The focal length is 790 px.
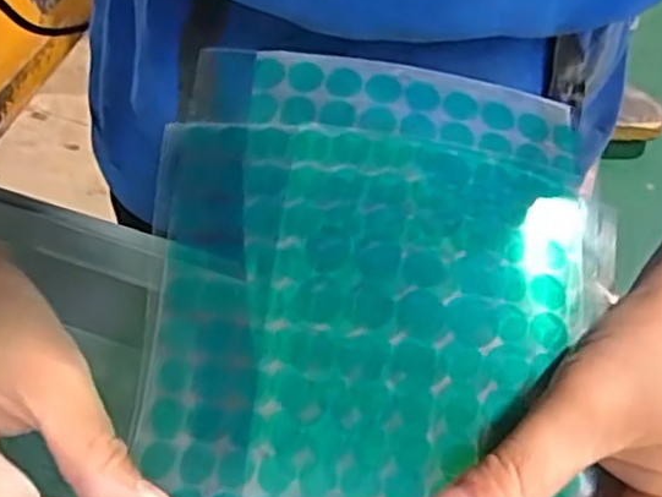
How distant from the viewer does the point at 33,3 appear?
4.756ft

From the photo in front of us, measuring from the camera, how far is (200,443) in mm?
240

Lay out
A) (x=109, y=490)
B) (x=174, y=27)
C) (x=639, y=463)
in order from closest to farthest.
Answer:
(x=639, y=463)
(x=109, y=490)
(x=174, y=27)

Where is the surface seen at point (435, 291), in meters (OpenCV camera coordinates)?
(0.031, 0.013, 0.232)

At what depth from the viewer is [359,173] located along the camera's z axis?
0.812 ft

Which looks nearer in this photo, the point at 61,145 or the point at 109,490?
the point at 109,490

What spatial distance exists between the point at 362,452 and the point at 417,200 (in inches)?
3.08

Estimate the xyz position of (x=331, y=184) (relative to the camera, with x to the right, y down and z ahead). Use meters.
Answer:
(0.000, -0.020, 0.248)

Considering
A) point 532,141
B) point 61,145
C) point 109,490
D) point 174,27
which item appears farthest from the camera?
point 61,145

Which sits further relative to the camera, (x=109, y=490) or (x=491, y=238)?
(x=491, y=238)

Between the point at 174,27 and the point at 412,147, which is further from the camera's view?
the point at 174,27

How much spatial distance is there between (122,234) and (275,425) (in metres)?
0.108

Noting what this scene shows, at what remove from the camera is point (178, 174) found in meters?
0.261

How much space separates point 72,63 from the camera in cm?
147.2

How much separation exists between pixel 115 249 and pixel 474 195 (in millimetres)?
140

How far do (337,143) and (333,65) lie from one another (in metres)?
0.030

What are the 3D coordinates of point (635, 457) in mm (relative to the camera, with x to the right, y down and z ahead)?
(76, 52, 194)

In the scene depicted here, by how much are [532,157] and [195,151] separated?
11.1cm

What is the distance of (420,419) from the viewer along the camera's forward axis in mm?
225

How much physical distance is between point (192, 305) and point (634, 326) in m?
0.132

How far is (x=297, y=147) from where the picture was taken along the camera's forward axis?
254mm

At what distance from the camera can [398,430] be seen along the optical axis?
226 millimetres

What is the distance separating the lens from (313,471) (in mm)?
230
